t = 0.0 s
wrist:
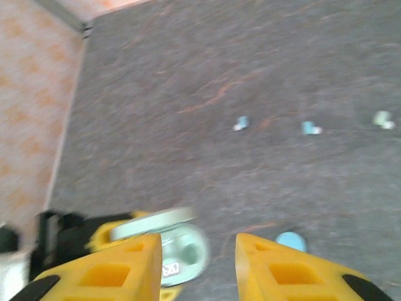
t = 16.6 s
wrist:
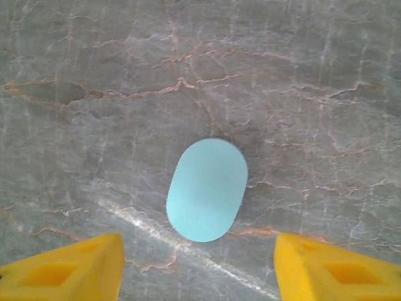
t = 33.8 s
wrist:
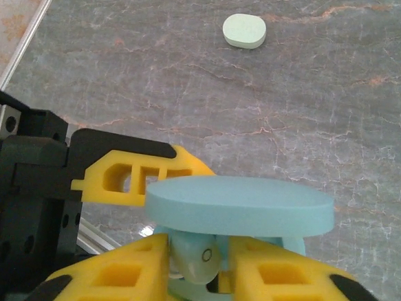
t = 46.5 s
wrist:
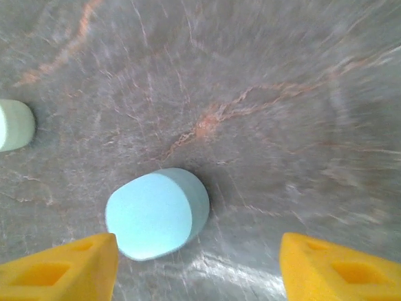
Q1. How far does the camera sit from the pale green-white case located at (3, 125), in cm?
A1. 19.3cm

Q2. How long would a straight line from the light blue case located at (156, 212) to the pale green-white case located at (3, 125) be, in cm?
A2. 14.7cm

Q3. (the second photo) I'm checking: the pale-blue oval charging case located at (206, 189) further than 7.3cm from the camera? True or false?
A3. true

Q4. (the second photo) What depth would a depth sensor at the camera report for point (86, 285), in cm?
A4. 6.5cm

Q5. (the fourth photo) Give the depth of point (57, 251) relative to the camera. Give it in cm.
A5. 7.6cm

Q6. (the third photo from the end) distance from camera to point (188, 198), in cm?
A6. 15.2cm

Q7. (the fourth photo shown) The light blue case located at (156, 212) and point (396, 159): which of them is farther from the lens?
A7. the light blue case located at (156, 212)

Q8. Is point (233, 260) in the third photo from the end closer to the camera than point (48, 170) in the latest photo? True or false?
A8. true

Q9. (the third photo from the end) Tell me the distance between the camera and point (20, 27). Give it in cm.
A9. 18.6cm

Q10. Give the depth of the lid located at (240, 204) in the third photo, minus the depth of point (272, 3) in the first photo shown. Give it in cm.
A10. -44.6cm

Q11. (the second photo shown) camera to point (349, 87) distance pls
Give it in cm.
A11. 15.8cm

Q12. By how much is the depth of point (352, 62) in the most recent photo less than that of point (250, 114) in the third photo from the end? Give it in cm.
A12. 6.1cm

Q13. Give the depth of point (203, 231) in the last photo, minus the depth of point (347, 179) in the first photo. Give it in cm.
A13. -24.2cm

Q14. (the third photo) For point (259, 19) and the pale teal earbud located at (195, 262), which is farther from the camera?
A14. point (259, 19)

